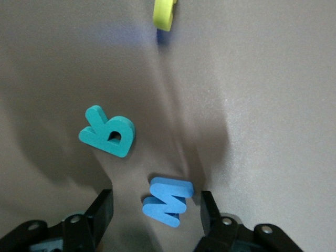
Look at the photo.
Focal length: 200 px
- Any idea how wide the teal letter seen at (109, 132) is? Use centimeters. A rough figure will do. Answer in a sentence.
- The real-world width of the teal letter seen at (109, 132) is close to 3 cm.
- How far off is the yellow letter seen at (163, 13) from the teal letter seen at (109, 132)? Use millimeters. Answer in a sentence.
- The distance from the teal letter seen at (109, 132) to the yellow letter seen at (163, 13) is 76 mm.
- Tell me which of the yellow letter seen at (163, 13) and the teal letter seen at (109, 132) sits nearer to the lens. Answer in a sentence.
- Out of the yellow letter seen at (163, 13) and the teal letter seen at (109, 132), closest to the camera is the yellow letter.
